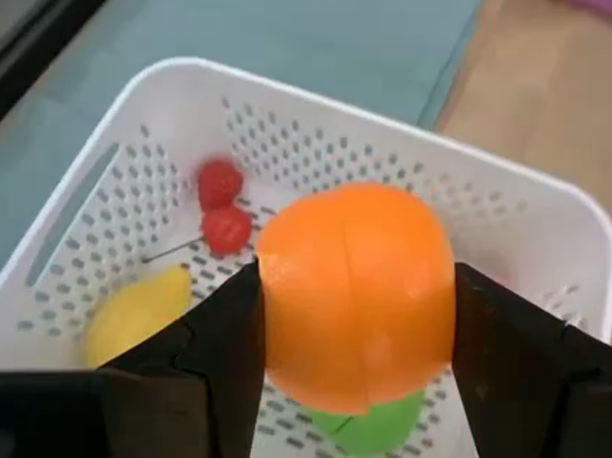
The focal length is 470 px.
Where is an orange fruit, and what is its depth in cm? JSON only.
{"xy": [356, 252], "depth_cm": 8.8}
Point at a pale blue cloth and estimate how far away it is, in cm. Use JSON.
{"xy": [338, 16], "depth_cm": 30.7}
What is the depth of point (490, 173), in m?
0.179
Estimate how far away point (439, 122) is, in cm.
28.0
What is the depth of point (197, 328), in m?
0.072
